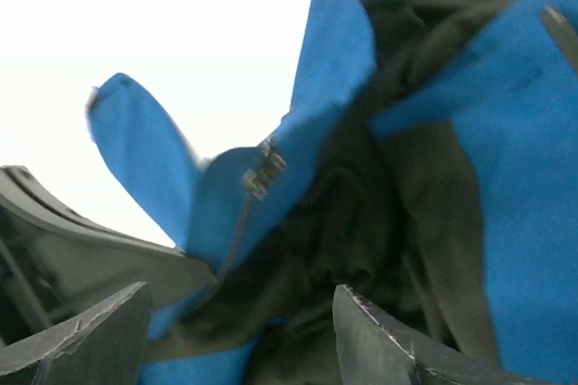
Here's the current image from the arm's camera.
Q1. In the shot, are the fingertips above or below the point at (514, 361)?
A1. The fingertips appear above the point at (514, 361) in the shot.

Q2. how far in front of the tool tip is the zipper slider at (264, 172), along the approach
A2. Roughly 5.3 cm ahead of the tips.

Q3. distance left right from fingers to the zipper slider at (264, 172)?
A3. Something like 0.8 cm right.

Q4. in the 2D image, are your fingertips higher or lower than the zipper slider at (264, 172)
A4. The fingertips are lower in the 2D image.

